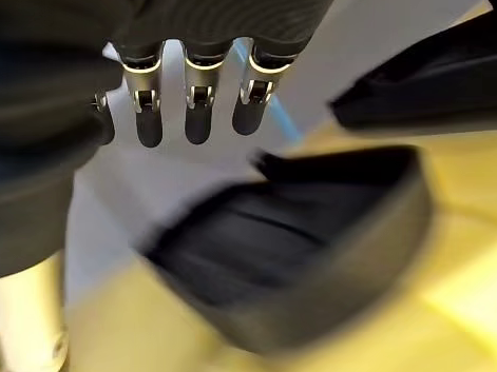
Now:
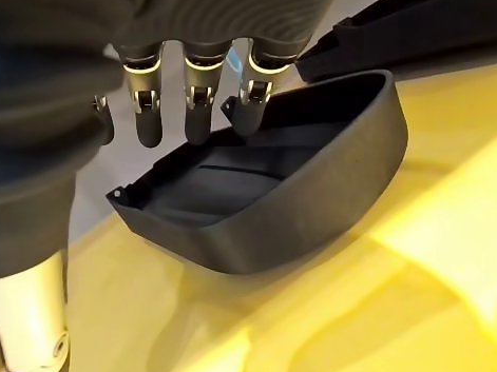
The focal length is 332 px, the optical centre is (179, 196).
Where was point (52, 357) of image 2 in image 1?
on the gripper
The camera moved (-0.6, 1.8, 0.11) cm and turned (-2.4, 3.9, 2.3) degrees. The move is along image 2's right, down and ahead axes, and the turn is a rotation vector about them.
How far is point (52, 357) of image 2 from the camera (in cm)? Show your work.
Match in image 1: it moves with the camera, so can't triangulate
Depth by eye ≈ 8.5 cm
